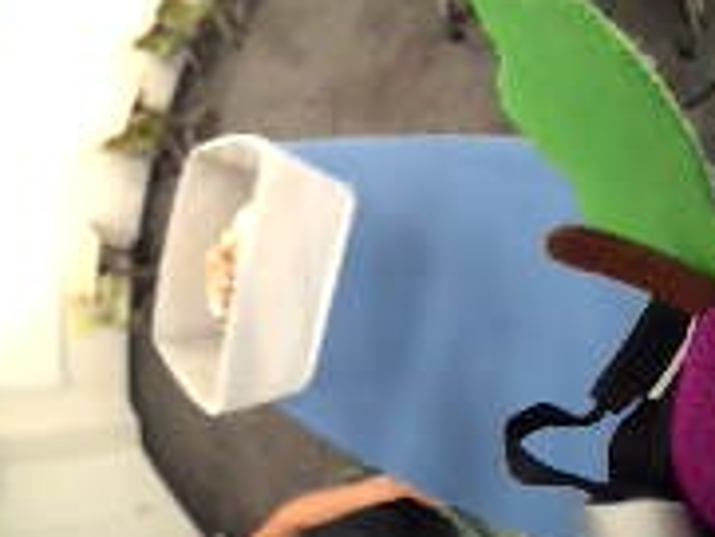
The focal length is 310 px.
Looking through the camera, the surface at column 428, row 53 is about 121 centimeters away.
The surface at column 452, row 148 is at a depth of 36 centimeters.
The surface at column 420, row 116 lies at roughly 122 centimeters from the camera.
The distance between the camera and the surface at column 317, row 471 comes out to 143 centimeters.
